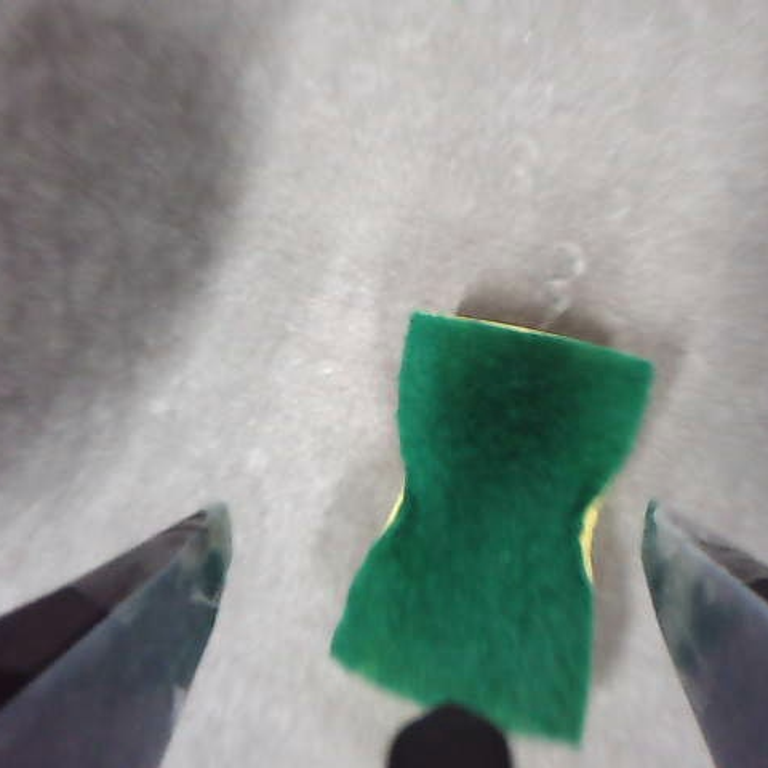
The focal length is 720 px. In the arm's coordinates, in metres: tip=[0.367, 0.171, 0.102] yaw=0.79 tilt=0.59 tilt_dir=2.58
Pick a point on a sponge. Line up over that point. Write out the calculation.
Sponge: pixel (469, 608)
Spot straight below the gripper: (466, 525)
Error right in the image ≈ 0.001 m
Error up in the image ≈ -0.022 m
Image right, in the arm's axes = (cos(yaw), sin(yaw)) = (cos(0.79), sin(0.79)) = (0.704, 0.710)
Image up, in the arm's axes = (-sin(yaw), cos(yaw)) = (-0.710, 0.704)
Move = error right * image right + error up * image up = 0.001 * (0.704, 0.710) + (-0.022) * (-0.710, 0.704) = (0.016, -0.015) m
Goal = tip + move = (0.367, 0.171) + (0.016, -0.015) = (0.383, 0.156) m
Length of the move = sqrt(0.016^2 + (-0.015)^2) = 0.022 m
Lined up to begin with (within 0.02 m)? 0.022 >= 0.02, so no
